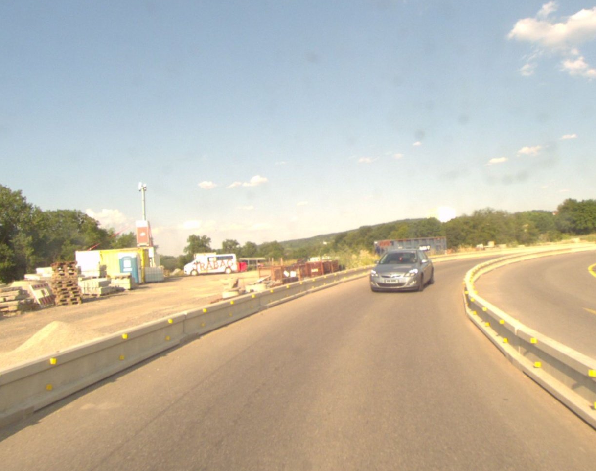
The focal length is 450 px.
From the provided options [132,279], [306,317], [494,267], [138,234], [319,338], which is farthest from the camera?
[138,234]

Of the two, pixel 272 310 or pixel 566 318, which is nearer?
pixel 566 318

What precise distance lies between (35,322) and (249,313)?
23.4ft

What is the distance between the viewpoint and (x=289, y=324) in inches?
399

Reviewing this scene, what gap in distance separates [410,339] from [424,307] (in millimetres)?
4091

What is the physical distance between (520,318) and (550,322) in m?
0.70

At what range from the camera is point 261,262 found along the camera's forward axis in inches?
2100

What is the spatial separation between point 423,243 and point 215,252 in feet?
72.8

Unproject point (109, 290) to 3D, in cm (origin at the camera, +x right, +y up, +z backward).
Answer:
(-995, -297, -2424)

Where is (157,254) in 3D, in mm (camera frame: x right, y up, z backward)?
(-12290, -1756, -40275)

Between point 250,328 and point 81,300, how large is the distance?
12898 millimetres

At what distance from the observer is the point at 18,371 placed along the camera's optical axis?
6033mm

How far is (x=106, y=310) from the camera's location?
52.2ft

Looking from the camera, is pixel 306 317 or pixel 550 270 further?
pixel 550 270

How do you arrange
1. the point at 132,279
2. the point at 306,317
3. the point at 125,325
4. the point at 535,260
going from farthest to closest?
the point at 535,260 → the point at 132,279 → the point at 125,325 → the point at 306,317

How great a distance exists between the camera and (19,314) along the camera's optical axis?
15.7 m

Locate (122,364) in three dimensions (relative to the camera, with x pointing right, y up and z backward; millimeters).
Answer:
(-2350, -1741, -6055)

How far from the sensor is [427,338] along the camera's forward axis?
315 inches

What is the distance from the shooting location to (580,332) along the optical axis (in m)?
7.88

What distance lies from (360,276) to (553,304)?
11.0 metres

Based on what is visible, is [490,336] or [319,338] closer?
[490,336]

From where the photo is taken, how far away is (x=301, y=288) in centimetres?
1517

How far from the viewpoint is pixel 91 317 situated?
47.2ft
